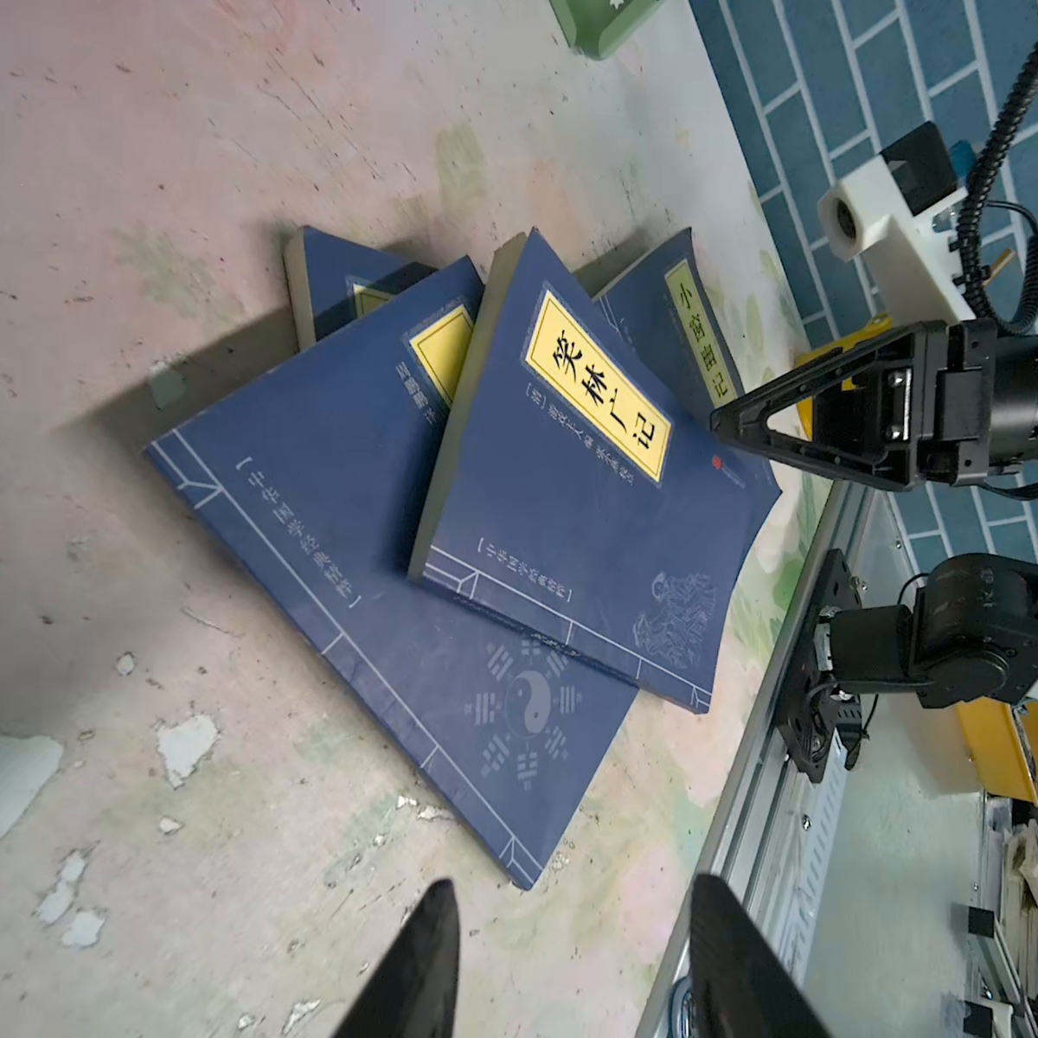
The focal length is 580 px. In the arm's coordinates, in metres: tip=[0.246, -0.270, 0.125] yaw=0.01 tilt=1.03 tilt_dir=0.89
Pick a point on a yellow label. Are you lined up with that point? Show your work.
Yellow label: pixel (563, 355)
Going straight down, the gripper lands at: (278, 829)
Gap right in the image: about 0.072 m
Gap up in the image: about 0.160 m
Image right, in the arm's axes = (cos(yaw), sin(yaw)) = (cos(0.01), sin(0.01)) = (1.000, 0.010)
Image up, in the arm's axes = (-sin(yaw), cos(yaw)) = (-0.010, 1.000)
Move = gap right * image right + gap up * image up = 0.072 * (1.000, 0.010) + 0.160 * (-0.010, 1.000) = (0.070, 0.161) m
New position = tip + move = (0.246, -0.270) + (0.070, 0.161) = (0.316, -0.109) m
Distance to move = sqrt(0.070^2 + 0.161^2) = 0.176 m
Lined up (within 0.02 m)? 0.176 >= 0.02, so no
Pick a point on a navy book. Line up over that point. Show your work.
Navy book: pixel (304, 463)
Going straight down, the gripper lands at: (278, 829)
Gap right in the image: about -0.014 m (as if seen from straight overhead; perspective puts the point's pixel right of the landing spot)
Gap up in the image: about 0.095 m
Image right, in the arm's axes = (cos(yaw), sin(yaw)) = (cos(0.01), sin(0.01)) = (1.000, 0.010)
Image up, in the arm's axes = (-sin(yaw), cos(yaw)) = (-0.010, 1.000)
Move = gap right * image right + gap up * image up = -0.014 * (1.000, 0.010) + 0.095 * (-0.010, 1.000) = (-0.015, 0.095) m
New position = tip + move = (0.246, -0.270) + (-0.015, 0.095) = (0.231, -0.175) m
Distance to move = sqrt((-0.015)^2 + 0.095^2) = 0.096 m
Already lined up (within 0.02 m)? 0.096 >= 0.02, so no
